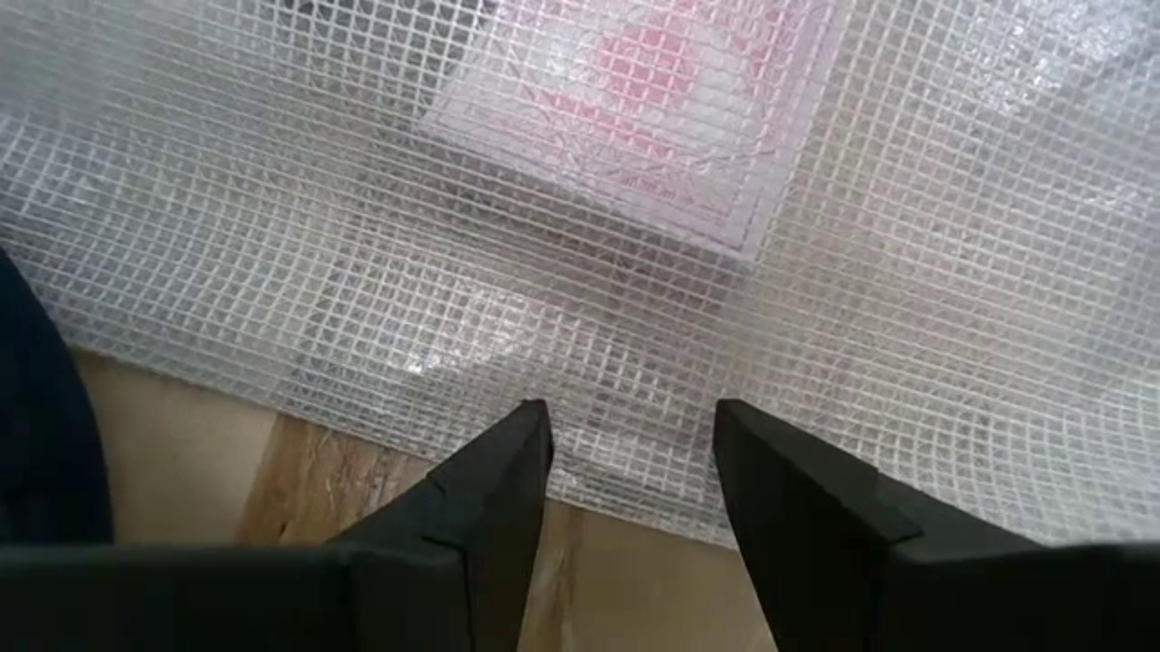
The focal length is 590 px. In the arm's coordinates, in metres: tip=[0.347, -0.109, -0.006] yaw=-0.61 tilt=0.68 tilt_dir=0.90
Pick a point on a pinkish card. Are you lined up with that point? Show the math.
Pinkish card: pixel (633, 91)
Spot straight below the gripper: (638, 433)
Offset right in the image ≈ 0.000 m
Offset up in the image ≈ 0.070 m
Image right, in the arm's axes = (cos(yaw), sin(yaw)) = (cos(-0.61), sin(-0.61)) = (0.820, -0.573)
Image up, in the arm's axes = (-sin(yaw), cos(yaw)) = (0.573, 0.820)
Move = offset right × image right + offset up × image up = 0.000 × (0.820, -0.573) + 0.070 × (0.573, 0.820) = (0.040, 0.057) m
Target = tip + move = (0.347, -0.109) + (0.040, 0.057) = (0.387, -0.052) m
Distance to move = √(0.040² + 0.057²) = 0.070 m
Lined up (within 0.02 m)? 0.070 ≥ 0.02, so no
